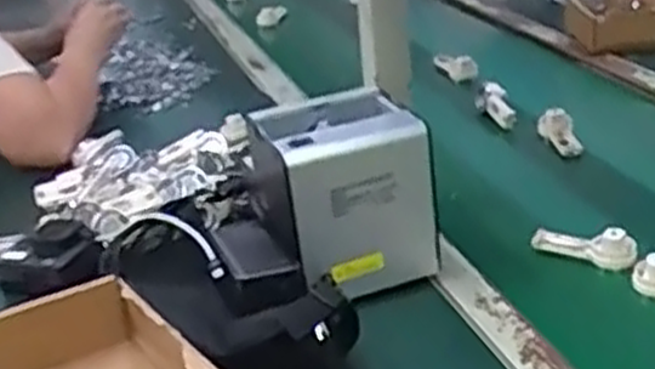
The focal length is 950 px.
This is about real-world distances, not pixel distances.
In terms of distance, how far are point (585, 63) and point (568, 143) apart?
13.78 inches

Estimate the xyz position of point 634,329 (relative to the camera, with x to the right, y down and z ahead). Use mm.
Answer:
(266, 125, 811)

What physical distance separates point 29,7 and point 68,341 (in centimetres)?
197.9

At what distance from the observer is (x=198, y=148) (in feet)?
3.649

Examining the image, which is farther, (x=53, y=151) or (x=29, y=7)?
(x=29, y=7)

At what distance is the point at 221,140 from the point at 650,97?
58.1 cm

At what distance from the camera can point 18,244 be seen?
2.990ft

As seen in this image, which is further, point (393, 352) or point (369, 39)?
point (369, 39)

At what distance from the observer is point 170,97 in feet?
4.645

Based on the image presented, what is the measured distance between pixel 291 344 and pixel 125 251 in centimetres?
27.0

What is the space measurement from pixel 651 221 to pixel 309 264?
0.425 meters

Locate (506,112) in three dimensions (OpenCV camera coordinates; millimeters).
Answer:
(233, -94, 1227)

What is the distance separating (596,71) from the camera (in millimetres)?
1413

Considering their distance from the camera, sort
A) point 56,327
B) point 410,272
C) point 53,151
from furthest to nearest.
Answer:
1. point 53,151
2. point 410,272
3. point 56,327

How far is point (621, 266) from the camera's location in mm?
847

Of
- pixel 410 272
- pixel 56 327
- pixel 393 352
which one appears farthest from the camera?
pixel 410 272

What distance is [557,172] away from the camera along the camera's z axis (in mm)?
1108

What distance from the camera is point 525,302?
2.840 ft

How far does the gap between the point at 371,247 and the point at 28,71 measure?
2.113ft

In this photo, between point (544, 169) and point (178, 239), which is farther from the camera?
point (544, 169)

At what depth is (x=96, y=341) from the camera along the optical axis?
688mm

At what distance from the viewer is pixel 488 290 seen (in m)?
0.812

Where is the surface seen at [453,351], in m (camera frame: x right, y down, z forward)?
(0.098, 0.130, 0.735)
